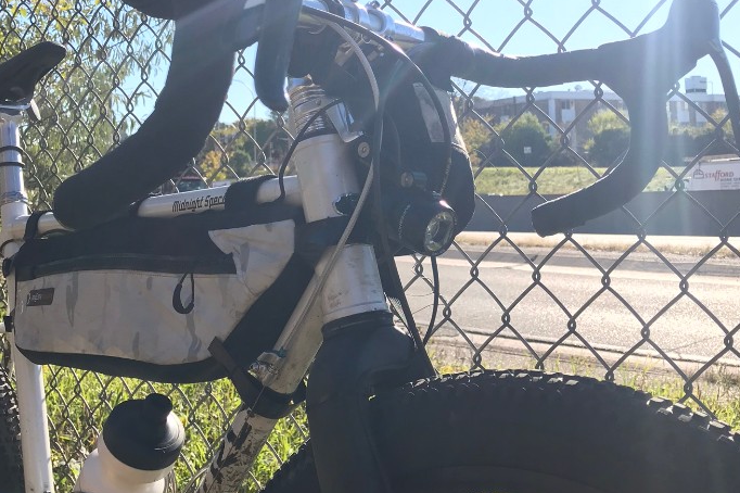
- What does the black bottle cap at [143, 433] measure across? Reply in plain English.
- Something like 7.1 centimeters.
